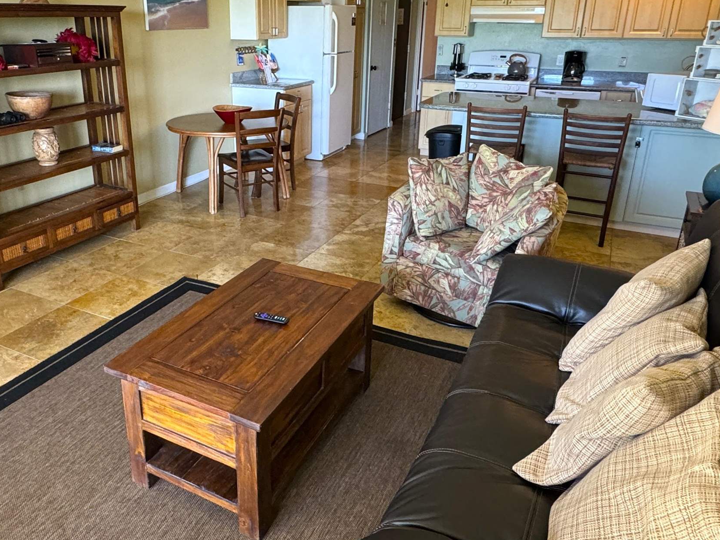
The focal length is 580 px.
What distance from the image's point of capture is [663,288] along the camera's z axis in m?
1.89

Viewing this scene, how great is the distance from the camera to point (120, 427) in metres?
2.32

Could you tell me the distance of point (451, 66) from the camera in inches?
280

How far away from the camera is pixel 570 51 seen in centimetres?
653

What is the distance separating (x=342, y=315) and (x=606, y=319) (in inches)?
35.1

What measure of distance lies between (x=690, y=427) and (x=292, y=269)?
1670 mm

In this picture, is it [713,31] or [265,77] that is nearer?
[713,31]

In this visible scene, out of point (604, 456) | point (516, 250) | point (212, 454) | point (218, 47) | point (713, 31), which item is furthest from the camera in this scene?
point (218, 47)

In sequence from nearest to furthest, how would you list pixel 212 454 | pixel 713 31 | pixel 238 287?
pixel 212 454 → pixel 238 287 → pixel 713 31

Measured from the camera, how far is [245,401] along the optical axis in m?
1.74

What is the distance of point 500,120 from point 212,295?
292 centimetres

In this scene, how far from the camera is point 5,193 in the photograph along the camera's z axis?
11.9 ft

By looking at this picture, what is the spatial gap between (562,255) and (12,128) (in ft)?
11.9

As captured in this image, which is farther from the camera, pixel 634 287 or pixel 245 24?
pixel 245 24

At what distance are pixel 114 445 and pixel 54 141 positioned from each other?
228cm

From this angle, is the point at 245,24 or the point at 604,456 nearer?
the point at 604,456

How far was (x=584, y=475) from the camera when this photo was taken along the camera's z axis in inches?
58.5

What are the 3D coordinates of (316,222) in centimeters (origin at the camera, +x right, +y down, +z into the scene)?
(-37, -40, 464)

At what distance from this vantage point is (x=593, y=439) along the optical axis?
145 centimetres

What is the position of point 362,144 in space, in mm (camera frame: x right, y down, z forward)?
(-9, -1652, 7430)

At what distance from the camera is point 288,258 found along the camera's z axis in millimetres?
3948

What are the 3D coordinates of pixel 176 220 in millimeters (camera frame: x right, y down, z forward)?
(-1521, -414, 4566)

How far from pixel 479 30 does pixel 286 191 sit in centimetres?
346
